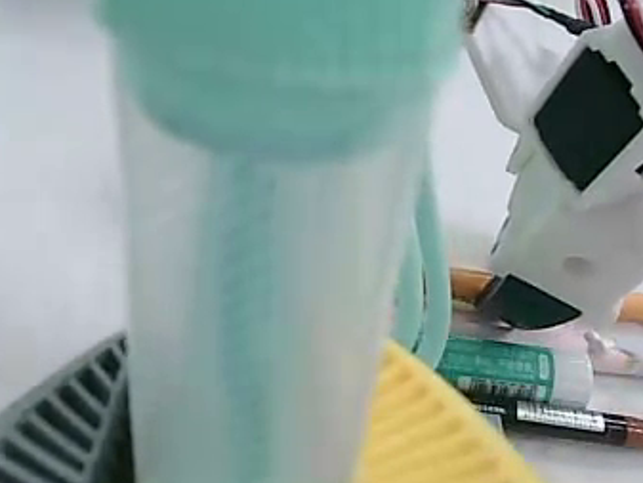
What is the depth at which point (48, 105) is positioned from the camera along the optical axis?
0.395 metres

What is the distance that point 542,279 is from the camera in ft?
0.968

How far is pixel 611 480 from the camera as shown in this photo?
29.7 cm

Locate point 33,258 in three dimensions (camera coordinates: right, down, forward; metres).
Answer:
(-0.113, 0.007, 0.331)

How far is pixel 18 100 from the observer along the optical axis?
1.294 feet

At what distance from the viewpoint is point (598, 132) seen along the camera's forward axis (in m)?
0.246

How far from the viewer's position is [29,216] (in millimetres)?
345

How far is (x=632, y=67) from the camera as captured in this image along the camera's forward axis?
0.759 feet

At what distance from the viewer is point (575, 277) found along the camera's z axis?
0.947 ft

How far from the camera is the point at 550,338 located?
0.326 m

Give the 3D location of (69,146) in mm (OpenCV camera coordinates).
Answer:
(-113, -43, 377)
